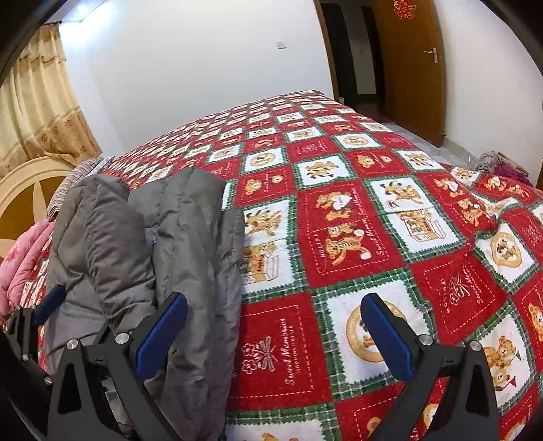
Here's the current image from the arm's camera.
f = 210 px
Operator: Which lies at a shorter distance from the camera: pixel [226, 315] or pixel [122, 116]?
1: pixel [226, 315]
2: pixel [122, 116]
Robot: 1
Operator: does the camera sit more than 1.4 inches from pixel [158, 332]
1: Yes
2: No
Robot: 1
Operator: What distance is pixel [397, 104] from the camera at?
1: 28.1 inches
2: 131.3 inches
3: 60.8 inches
4: 283.9 inches
Robot: 3
Operator: From the viewpoint of this shot, is pixel [224, 256] under 15 inches away?
1: No
2: Yes
Robot: 2
Operator: Depth estimate for pixel [247, 153], please.
1: 8.6 inches
2: 4.5 inches
3: 16.4 inches
Robot: 3
Operator: What's the z-distance of pixel [249, 126] from the camera?
1: 13.5 inches
2: 22.8 inches
Robot: 2
